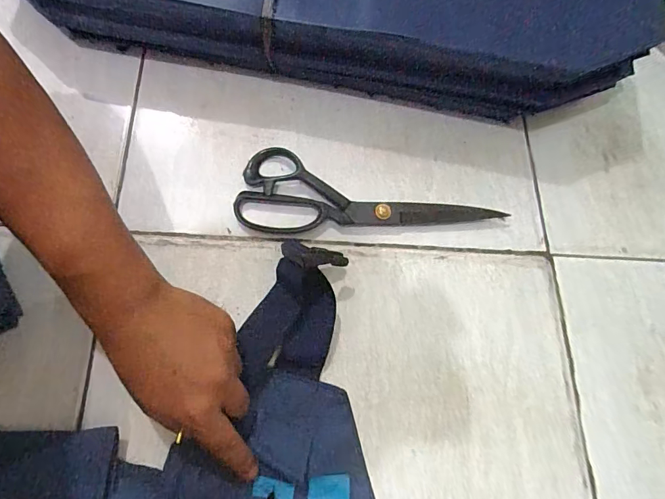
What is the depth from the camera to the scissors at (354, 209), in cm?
39.4
